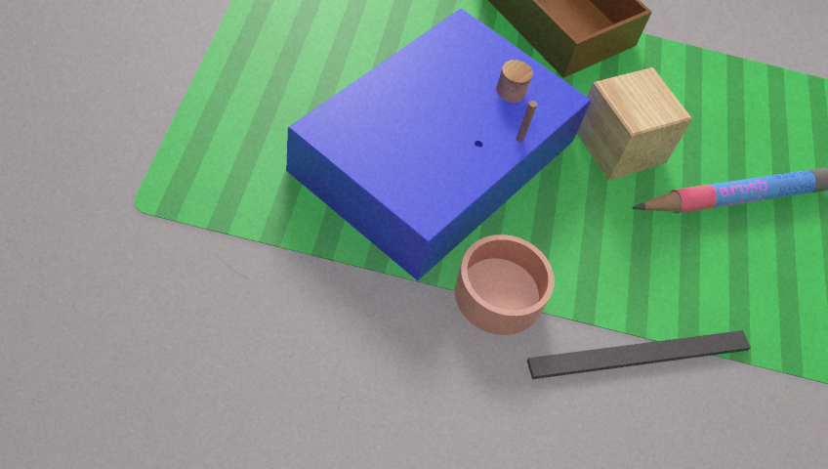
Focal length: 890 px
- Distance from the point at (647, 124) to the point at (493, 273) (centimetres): 12.8
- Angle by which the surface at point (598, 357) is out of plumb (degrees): 90
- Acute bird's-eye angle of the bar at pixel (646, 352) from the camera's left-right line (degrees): 12
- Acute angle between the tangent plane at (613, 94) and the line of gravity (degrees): 90
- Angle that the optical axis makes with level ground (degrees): 55
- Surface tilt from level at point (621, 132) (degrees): 89
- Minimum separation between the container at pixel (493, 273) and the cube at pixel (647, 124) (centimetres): 8.9
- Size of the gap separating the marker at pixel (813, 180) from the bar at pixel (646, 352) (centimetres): 8.0
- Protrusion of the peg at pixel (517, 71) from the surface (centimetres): 1.7
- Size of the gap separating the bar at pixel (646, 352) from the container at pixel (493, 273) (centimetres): 1.6
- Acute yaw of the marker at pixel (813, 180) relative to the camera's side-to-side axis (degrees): 15
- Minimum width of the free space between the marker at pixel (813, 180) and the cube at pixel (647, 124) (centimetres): 2.3
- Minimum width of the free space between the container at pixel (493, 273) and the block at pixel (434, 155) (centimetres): 1.2
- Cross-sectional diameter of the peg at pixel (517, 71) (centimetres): 1.8
